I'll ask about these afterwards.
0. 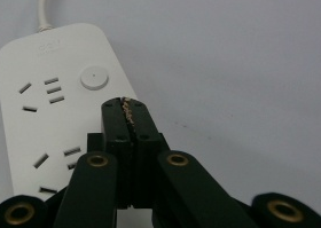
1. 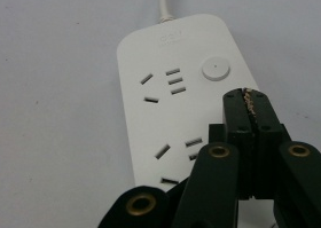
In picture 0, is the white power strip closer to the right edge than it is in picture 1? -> No.
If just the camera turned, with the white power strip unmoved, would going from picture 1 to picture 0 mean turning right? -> Yes.
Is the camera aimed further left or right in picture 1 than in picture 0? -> Left.
